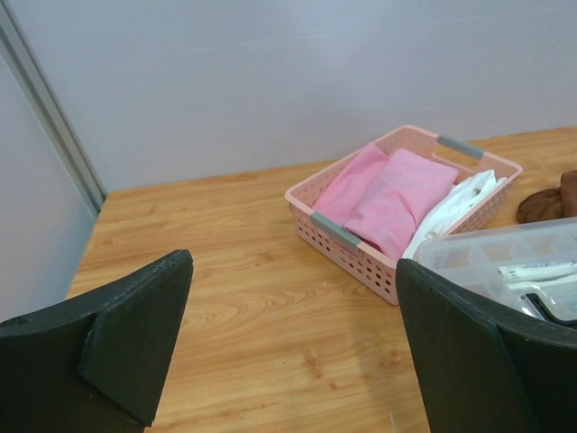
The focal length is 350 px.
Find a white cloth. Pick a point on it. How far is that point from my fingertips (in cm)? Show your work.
Where the fingertips would meet: at (292, 263), depth ~ 14.9 cm
White cloth: at (465, 196), depth ~ 46.2 cm
Ahead = object depth - fingertip depth = 46.2 - 14.9 = 31.3 cm
Right of the fingertips ~ 22.7 cm
Down from the fingertips ~ -5.0 cm
Straight-line distance = sqrt(ahead**2 + right**2 + down**2) = sqrt(31.3**2 + 22.7**2 + (-5.0)**2) = 39.0 cm
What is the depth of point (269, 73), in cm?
59.6
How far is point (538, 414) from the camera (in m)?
0.064
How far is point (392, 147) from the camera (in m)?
0.616
